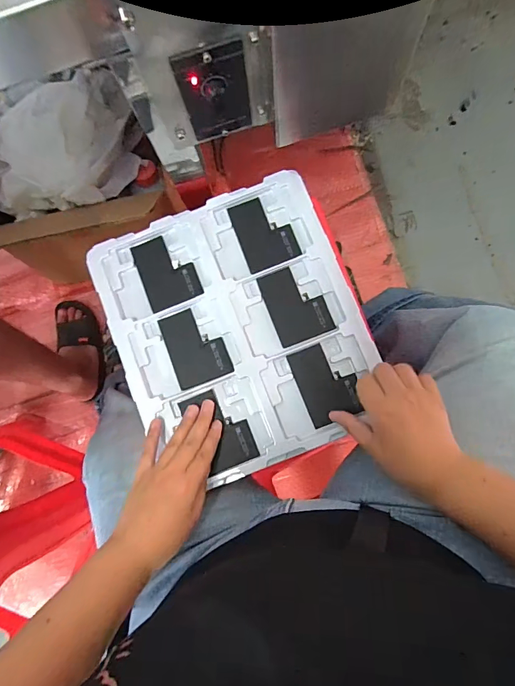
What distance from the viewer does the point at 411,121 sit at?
3.255 feet

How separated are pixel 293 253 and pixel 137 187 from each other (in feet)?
1.417

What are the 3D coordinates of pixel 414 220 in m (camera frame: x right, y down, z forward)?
(0.396, -0.309, 0.985)

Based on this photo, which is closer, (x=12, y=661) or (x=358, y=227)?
(x=12, y=661)

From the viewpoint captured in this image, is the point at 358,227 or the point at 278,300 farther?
the point at 358,227

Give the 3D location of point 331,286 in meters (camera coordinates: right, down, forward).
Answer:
(0.087, -0.066, 0.460)

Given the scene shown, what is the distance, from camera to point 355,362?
17.61 inches

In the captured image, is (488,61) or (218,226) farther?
(488,61)

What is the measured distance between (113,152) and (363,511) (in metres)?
0.721

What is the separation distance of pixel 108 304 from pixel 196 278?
11.1 centimetres

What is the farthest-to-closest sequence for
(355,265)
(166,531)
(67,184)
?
(355,265), (67,184), (166,531)

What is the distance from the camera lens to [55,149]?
26.71 inches

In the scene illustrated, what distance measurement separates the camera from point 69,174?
0.684 m

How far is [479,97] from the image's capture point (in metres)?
1.002

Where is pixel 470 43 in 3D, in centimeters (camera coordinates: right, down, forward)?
(55.3, -77.9, 101.6)

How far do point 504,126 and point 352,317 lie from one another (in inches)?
35.98

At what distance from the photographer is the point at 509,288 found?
94.7 centimetres

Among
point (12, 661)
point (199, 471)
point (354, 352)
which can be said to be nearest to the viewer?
point (12, 661)

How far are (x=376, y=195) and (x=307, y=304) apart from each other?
0.668 m

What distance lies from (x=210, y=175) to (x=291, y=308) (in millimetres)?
527

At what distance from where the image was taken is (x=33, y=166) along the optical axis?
67.6cm

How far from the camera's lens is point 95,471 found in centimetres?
53.1

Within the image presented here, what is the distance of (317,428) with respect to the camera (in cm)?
44.5
